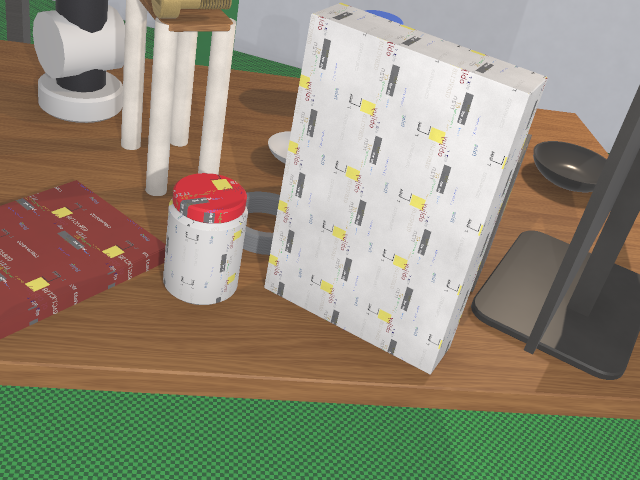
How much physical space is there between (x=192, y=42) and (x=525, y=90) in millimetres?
494

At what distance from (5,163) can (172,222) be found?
31.2 cm

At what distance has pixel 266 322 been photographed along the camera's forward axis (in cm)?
77.0

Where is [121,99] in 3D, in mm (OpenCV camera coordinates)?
(-273, -193, 1066)

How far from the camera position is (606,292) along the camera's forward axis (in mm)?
902

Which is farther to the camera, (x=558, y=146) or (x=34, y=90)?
(x=558, y=146)

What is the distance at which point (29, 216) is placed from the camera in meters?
0.812

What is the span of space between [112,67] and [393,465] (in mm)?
1076

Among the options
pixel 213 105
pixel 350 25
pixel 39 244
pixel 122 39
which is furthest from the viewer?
pixel 122 39

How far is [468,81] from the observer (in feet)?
1.980

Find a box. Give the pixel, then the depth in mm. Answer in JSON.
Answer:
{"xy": [395, 179], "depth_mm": 675}

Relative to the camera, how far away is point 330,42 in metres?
0.650

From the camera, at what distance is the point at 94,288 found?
753 millimetres

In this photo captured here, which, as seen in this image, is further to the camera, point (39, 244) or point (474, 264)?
point (39, 244)

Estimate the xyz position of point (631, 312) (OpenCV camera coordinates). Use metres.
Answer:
(0.352, 0.082, 0.878)

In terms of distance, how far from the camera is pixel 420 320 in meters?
0.726

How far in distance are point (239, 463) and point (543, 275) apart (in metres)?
0.946

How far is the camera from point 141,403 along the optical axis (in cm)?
172.0
